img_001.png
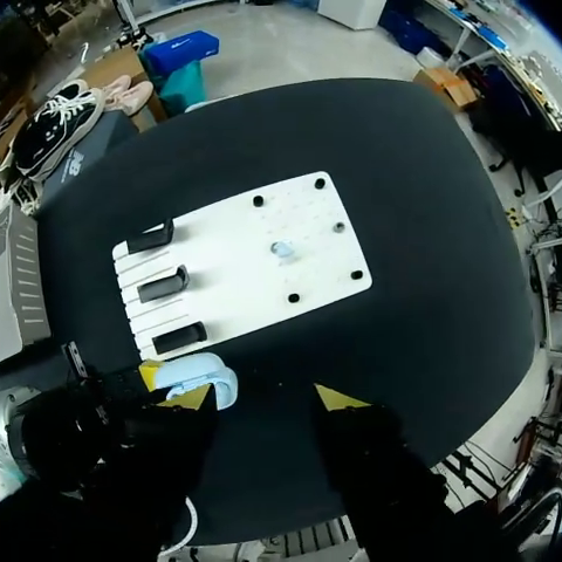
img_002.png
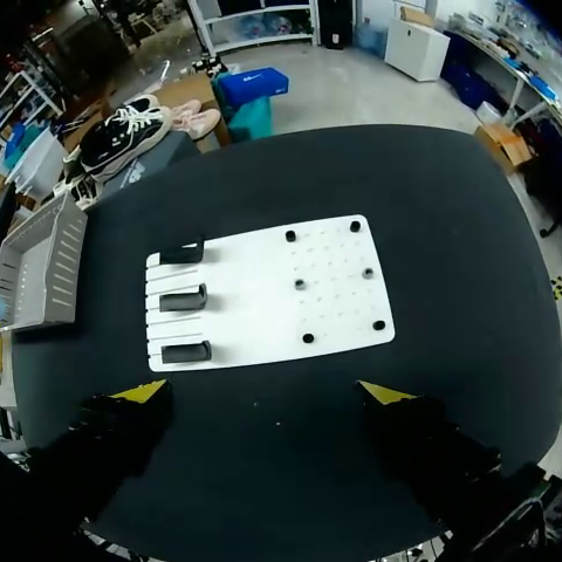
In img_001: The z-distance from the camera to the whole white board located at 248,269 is 0.28m.
